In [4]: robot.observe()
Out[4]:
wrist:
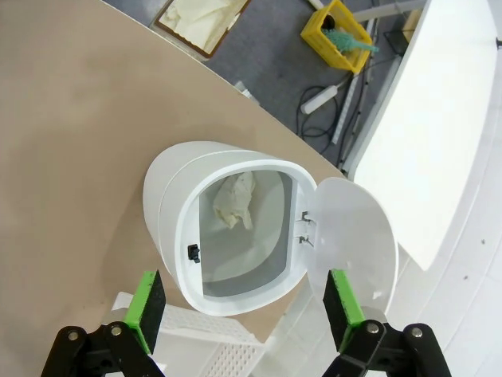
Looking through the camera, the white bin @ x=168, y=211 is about 20.5 cm away.
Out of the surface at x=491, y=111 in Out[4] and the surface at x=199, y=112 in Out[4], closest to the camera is the surface at x=199, y=112 in Out[4].
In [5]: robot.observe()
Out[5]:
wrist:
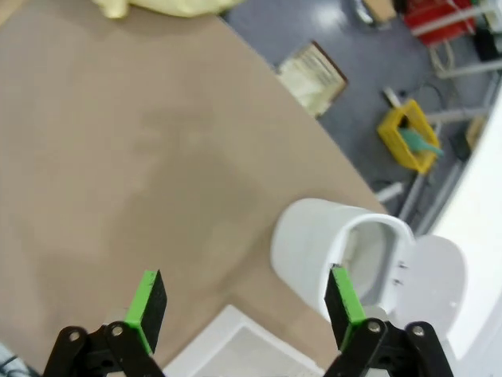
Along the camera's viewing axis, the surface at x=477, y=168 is 58.2 cm out.
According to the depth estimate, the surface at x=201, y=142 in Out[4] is 29.6 cm from the camera.
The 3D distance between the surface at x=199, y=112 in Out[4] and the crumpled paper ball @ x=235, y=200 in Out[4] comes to 10.7 cm.
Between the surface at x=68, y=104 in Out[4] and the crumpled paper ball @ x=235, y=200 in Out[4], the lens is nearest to the surface at x=68, y=104 in Out[4].
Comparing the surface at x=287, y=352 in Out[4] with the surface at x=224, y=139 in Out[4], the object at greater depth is the surface at x=287, y=352 in Out[4].
